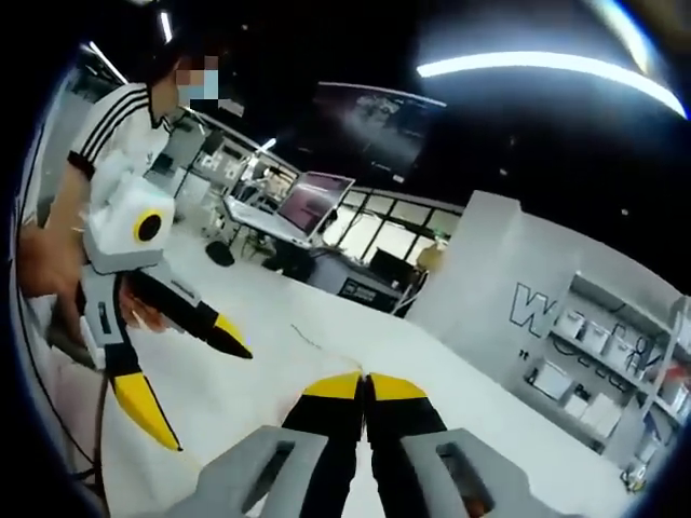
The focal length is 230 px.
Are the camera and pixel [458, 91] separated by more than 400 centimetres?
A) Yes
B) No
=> B)
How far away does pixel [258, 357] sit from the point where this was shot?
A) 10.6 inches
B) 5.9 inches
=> A)
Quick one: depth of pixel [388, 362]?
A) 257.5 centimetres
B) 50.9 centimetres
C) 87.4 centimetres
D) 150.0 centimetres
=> B)
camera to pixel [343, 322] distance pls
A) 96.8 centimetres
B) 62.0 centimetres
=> B)
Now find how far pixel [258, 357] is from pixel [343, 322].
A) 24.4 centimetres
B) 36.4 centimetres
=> B)
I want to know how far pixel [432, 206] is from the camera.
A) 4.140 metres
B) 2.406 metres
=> A)
